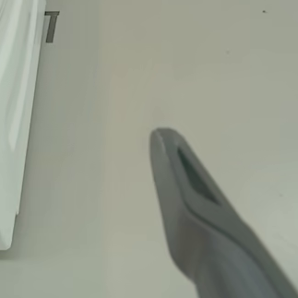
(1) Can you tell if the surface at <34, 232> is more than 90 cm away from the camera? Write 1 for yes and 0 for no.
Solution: 0
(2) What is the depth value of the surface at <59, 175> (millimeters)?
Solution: 587 mm
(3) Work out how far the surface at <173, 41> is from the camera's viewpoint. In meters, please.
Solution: 0.764 m
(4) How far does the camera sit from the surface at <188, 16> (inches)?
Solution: 31.7 in
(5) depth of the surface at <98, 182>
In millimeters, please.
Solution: 588 mm
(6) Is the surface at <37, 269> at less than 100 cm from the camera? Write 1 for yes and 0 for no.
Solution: 1
